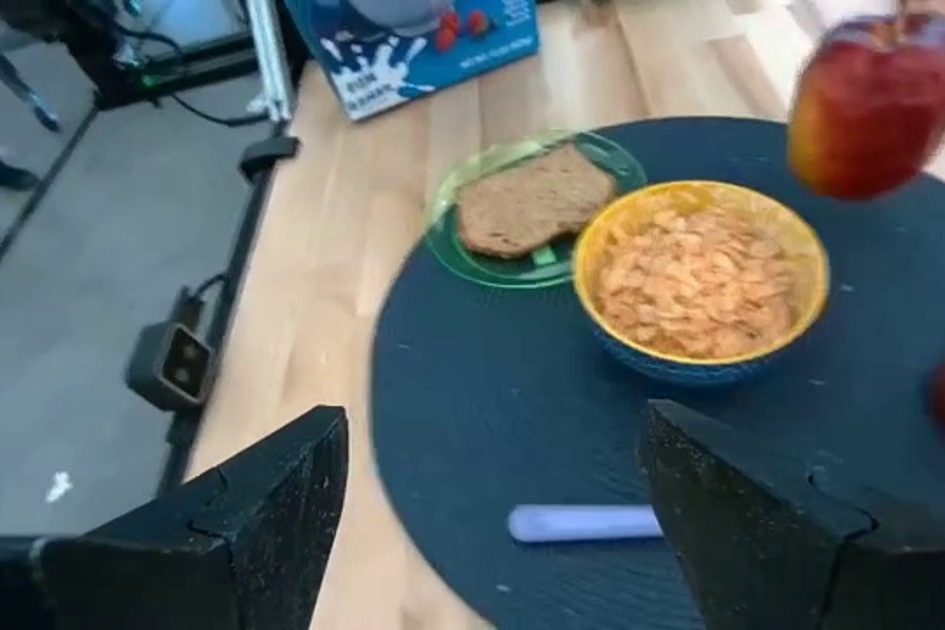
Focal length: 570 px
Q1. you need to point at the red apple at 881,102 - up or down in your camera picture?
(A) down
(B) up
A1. (B)

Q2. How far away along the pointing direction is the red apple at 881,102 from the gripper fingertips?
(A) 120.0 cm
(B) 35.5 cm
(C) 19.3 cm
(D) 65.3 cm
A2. (C)

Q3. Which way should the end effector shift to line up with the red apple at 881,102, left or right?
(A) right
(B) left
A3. (A)

